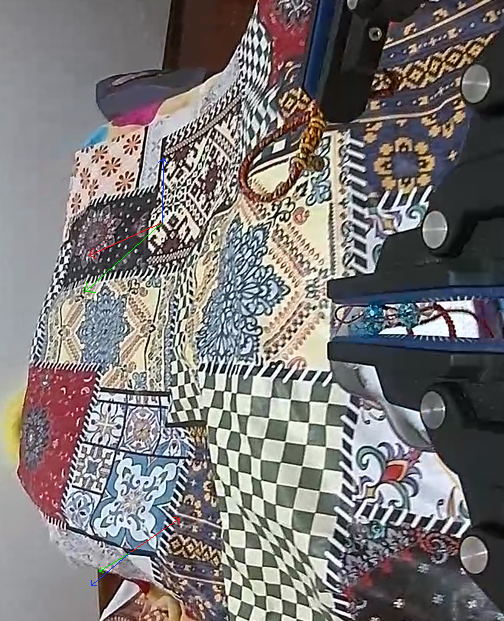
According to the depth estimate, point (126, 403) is 63.4cm from the camera.
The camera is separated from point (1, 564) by 117.8cm.
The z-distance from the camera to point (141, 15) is 182.0cm.
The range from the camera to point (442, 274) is 8.0cm.
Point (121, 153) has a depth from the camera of 77.3cm.
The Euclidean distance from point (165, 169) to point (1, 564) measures 130.7cm.
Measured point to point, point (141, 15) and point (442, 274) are 226.9cm apart.
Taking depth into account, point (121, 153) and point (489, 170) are 79.6cm apart.
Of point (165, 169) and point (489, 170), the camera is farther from point (165, 169).
